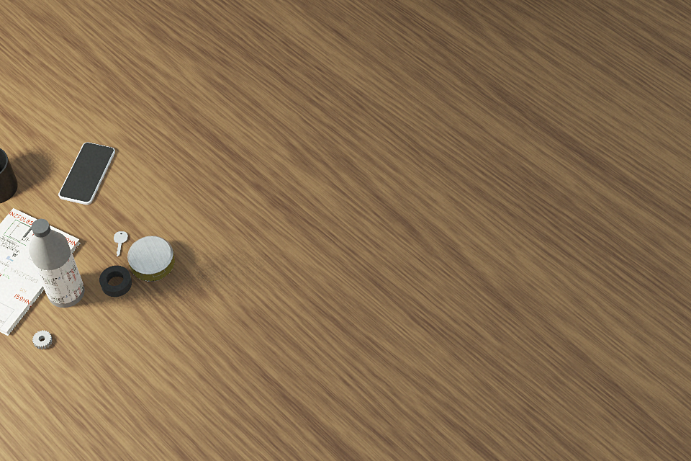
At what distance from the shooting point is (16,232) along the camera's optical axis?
2218 millimetres

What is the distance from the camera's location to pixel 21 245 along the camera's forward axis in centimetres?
220.1

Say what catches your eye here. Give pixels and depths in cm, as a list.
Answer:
- phone [87, 173]: 230.2 cm

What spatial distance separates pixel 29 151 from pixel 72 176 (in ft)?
0.395

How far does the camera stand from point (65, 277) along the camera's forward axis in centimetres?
206.6

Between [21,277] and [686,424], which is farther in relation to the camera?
[21,277]

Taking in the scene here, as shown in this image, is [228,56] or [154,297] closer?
[154,297]

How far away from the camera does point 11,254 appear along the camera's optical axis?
219.0 cm

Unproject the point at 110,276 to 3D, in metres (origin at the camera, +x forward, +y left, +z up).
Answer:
(2.168, 0.440, -0.086)

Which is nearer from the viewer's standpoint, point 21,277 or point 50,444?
point 50,444

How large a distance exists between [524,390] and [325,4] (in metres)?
1.008

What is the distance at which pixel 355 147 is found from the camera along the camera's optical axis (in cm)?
234.7

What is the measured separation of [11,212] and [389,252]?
2.411ft

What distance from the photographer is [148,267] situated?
2.148 metres

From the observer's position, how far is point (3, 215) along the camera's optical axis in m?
2.255

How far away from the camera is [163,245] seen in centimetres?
217.5

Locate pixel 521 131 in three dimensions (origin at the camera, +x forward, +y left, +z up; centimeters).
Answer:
(236.8, -36.0, 20.2)

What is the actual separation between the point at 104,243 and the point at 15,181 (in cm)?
23.2
